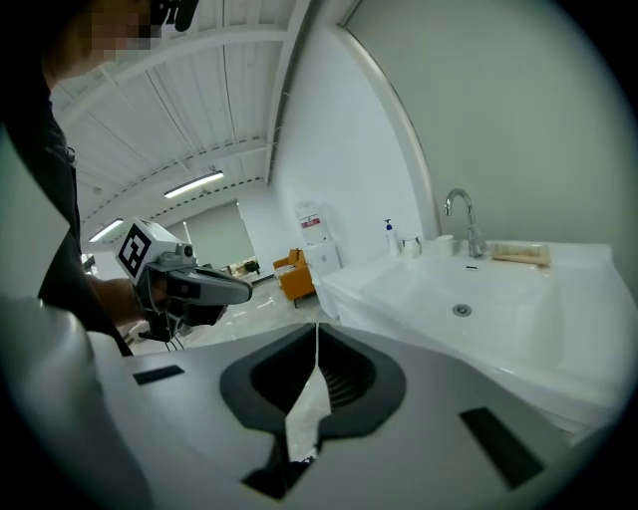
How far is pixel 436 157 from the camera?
1.917 feet

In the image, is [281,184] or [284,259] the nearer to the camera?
[281,184]

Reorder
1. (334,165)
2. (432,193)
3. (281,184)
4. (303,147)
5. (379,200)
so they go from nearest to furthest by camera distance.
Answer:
1. (432,193)
2. (379,200)
3. (334,165)
4. (303,147)
5. (281,184)

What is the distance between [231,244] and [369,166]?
374.9cm

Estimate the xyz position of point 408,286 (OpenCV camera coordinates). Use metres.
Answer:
(0.393, 0.155, 0.603)

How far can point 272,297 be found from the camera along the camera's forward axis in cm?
268.9

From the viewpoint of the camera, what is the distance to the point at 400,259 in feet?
2.298

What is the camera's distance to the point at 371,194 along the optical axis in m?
0.905

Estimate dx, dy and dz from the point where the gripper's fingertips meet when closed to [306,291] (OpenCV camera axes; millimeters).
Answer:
(-175, 520, 2013)

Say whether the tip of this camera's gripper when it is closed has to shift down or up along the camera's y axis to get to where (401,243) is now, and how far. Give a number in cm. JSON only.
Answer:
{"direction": "up", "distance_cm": 9.8}

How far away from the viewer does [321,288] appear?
1.586m

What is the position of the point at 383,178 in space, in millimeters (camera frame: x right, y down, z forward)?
(364, -414, 774)

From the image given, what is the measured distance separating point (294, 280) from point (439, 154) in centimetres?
197.9

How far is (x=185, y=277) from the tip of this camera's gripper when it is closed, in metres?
0.150

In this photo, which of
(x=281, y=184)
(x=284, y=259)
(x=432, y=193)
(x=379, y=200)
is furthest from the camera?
(x=284, y=259)

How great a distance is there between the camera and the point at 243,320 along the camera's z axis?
210.6 cm

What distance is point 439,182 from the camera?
2.054ft

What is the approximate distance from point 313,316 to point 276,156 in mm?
2869

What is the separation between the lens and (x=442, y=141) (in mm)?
518

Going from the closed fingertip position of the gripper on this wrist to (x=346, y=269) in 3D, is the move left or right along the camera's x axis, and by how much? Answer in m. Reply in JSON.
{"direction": "right", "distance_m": 0.149}

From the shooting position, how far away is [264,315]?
83.27 inches

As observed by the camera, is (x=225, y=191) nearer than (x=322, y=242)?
No

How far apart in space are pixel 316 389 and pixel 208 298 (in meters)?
1.161

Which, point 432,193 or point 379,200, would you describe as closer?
point 432,193

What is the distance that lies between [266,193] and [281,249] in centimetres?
152.8

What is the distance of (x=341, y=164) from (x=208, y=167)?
2.798 metres

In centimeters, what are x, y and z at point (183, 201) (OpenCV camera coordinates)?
(-351.6, -129.5, 304.5)
